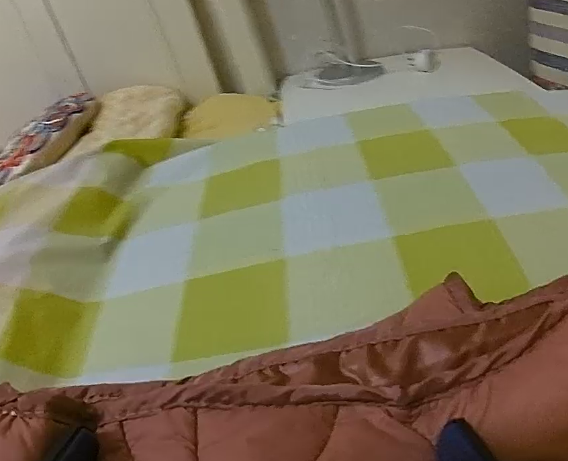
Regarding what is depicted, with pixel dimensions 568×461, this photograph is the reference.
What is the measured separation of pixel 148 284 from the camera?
235 millimetres

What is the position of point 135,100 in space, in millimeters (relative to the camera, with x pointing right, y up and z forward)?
(-330, 307, 877)

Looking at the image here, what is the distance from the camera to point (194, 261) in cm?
23.9

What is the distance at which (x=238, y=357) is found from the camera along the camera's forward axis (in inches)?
6.99

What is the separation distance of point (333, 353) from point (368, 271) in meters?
0.076

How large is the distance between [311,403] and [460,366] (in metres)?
0.050

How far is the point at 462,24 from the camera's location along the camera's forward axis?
36.25 inches

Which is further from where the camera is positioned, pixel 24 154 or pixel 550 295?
pixel 24 154

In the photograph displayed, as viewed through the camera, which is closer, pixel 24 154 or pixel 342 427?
pixel 342 427

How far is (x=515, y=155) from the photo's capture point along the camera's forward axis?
0.813 feet

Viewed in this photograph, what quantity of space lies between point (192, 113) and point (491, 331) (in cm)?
89.5

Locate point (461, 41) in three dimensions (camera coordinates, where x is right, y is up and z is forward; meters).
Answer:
(0.461, 0.519, 0.947)

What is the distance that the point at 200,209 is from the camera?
283 mm

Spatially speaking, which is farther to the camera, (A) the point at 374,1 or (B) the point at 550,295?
(A) the point at 374,1

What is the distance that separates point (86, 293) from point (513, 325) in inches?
9.27

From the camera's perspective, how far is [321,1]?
90.0 cm

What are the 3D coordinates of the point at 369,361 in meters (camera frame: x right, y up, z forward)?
(0.028, -0.041, 0.126)

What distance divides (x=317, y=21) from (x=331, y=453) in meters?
1.018

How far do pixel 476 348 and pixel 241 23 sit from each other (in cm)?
93.9

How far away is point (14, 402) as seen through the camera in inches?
4.50

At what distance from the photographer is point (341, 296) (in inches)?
7.48

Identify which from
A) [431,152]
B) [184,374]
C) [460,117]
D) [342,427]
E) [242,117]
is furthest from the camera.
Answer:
[242,117]

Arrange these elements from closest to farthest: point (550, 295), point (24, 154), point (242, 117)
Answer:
point (550, 295), point (24, 154), point (242, 117)
